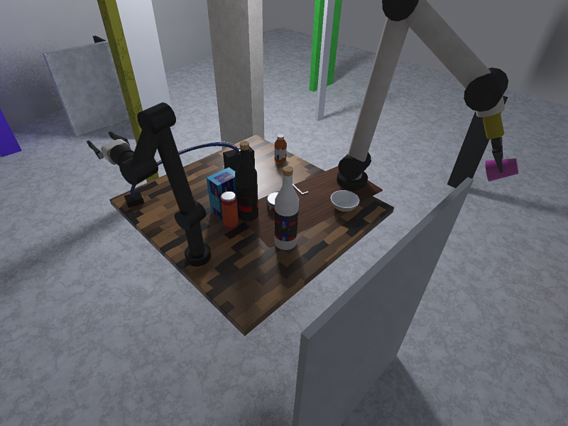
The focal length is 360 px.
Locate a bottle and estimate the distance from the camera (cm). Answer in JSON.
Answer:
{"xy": [280, 149], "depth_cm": 159.1}

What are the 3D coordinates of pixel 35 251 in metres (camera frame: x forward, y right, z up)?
(2.342, -1.615, -0.251)

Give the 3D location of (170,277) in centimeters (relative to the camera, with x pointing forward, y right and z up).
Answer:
(220.2, -69.1, -39.6)

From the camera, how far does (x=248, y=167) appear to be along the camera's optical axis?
1196 mm

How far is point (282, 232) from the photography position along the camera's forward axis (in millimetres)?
1168

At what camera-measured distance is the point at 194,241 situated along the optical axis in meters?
1.10

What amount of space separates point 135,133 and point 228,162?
1.32 m

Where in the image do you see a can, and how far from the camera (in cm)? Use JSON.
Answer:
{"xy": [229, 210], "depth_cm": 123.0}

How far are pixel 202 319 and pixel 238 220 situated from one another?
3.068 ft

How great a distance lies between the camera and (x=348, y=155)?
1432 mm

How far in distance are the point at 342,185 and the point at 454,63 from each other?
0.60 meters

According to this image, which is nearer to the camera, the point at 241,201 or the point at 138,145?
the point at 138,145

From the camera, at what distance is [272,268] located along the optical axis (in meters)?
1.16

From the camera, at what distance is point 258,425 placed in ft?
5.20

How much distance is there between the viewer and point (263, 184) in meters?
1.50

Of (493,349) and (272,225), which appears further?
(493,349)

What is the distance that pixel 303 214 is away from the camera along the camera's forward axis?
4.460 feet

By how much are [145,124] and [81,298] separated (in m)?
1.62

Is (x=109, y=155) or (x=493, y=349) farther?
(x=493, y=349)
